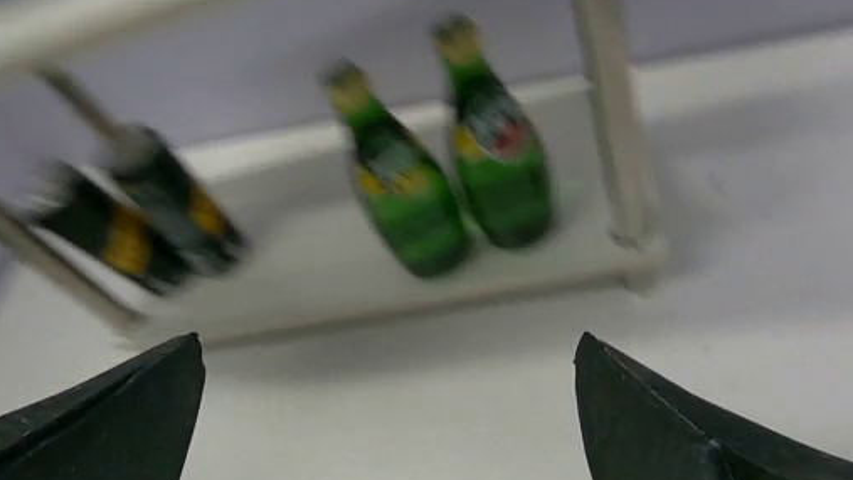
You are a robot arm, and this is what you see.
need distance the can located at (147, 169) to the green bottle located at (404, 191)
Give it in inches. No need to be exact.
9 in.
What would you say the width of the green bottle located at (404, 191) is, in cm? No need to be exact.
6 cm.
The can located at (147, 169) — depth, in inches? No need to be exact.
21 in.
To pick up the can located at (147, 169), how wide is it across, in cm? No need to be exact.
5 cm.
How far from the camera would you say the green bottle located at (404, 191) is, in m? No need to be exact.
0.45 m.
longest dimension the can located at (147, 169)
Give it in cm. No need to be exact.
15 cm.
